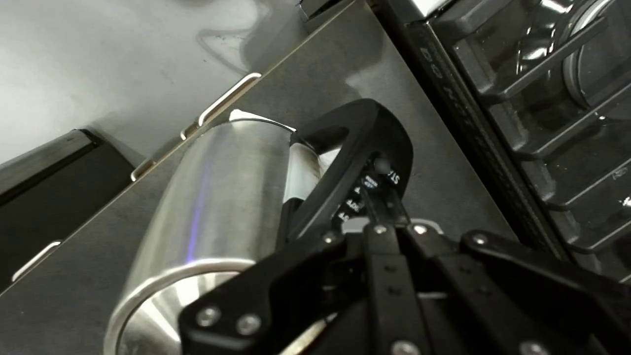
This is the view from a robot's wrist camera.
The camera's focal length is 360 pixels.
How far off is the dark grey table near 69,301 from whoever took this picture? 40.7 cm.
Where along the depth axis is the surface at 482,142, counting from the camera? 32.1 cm.
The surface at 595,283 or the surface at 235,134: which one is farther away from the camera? The surface at 235,134.
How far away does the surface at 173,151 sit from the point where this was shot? 36.3 cm.
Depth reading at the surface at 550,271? 10.4 cm.
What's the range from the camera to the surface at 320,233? 12.0 cm.
